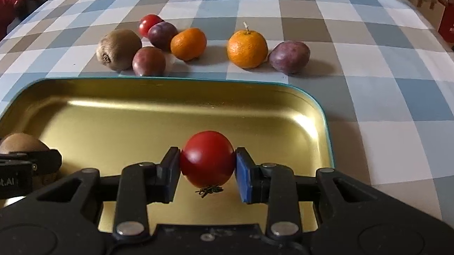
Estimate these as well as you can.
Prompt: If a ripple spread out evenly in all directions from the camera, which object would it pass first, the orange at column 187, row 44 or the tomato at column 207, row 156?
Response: The tomato.

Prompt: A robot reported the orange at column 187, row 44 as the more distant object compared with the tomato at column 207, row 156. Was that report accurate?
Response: Yes.

